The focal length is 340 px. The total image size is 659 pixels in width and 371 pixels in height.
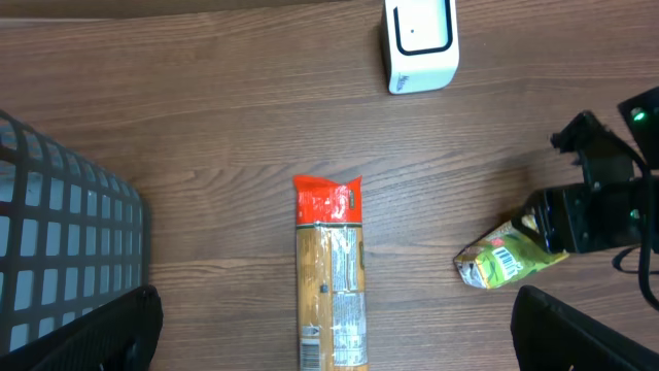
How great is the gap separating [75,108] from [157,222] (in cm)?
21.9

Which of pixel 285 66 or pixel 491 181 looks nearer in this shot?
pixel 491 181

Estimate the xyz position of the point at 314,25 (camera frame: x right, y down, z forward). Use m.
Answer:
(-0.027, -0.249, 0.513)

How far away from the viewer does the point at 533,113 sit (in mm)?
481

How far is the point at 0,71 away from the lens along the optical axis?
0.503m

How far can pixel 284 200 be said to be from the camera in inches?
18.08

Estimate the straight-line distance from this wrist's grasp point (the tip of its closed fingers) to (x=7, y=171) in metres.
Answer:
0.256

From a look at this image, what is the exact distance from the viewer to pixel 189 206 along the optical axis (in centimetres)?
45.9

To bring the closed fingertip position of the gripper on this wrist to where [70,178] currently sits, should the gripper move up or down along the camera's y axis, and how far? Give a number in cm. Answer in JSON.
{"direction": "up", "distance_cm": 4.1}

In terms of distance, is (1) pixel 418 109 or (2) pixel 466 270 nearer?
(2) pixel 466 270

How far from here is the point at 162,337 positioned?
427mm

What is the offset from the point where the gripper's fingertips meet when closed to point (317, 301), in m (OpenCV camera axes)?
(-0.016, 0.103, 0.304)

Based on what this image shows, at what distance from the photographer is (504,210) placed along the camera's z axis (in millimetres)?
453

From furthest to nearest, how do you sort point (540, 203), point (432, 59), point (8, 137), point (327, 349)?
point (432, 59)
point (327, 349)
point (540, 203)
point (8, 137)

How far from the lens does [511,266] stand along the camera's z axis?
1.237 feet

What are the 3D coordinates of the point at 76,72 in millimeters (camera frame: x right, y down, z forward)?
(-388, -173, 502)

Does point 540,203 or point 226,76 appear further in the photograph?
point 226,76

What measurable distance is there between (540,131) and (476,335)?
0.297 meters

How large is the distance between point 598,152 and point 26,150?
1.614ft

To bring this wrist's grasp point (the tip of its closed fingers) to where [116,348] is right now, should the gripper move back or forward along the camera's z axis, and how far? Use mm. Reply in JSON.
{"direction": "back", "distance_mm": 17}

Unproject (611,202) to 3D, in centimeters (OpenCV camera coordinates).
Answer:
(25.4, 1.4, 30.1)

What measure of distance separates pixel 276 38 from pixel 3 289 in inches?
17.10

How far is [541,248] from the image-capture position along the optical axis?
378mm

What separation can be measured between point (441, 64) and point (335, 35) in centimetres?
17.3

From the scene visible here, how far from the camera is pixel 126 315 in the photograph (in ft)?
0.264

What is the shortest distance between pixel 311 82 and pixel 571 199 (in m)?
0.355

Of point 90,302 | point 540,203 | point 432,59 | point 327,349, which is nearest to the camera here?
point 90,302
